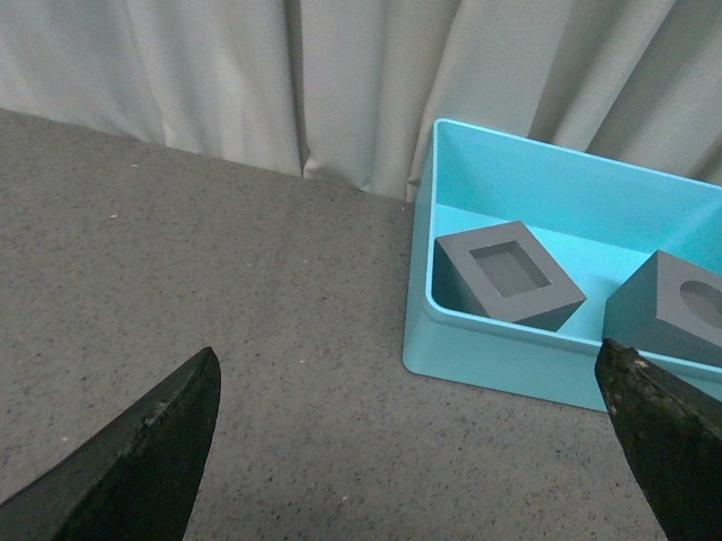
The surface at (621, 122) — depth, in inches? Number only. 17.7
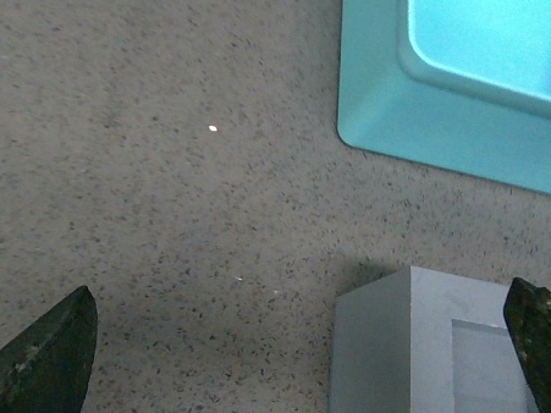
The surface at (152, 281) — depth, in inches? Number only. 10.0
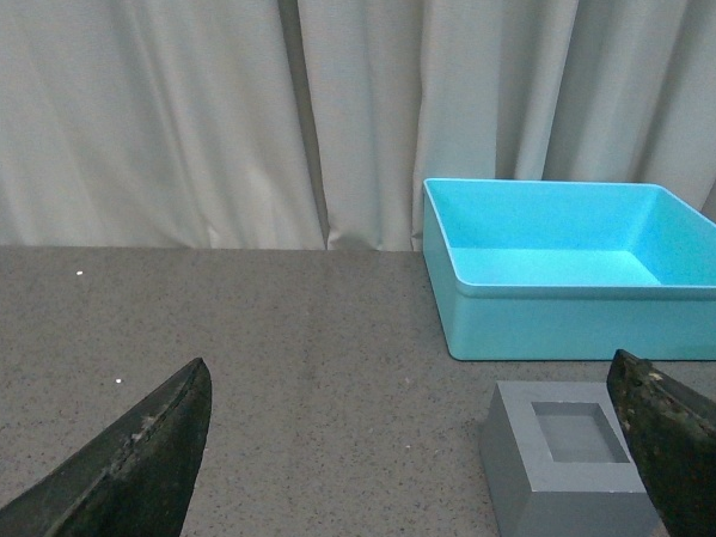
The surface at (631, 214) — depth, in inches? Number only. 25.7
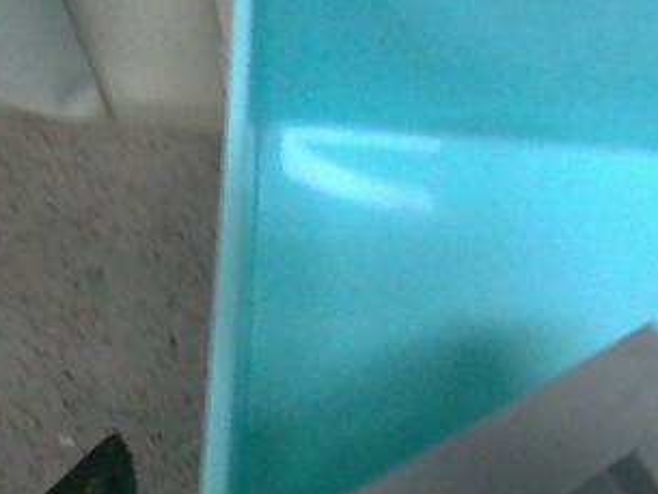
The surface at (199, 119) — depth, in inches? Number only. 11.5
